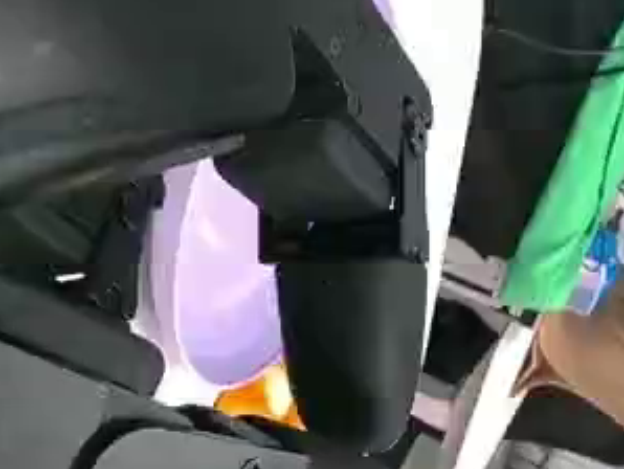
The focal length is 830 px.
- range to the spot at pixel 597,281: 133.5 centimetres
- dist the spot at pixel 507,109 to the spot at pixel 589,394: 62.1 centimetres
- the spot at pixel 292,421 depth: 46.3 centimetres
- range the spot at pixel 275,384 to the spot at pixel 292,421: 2.6 centimetres
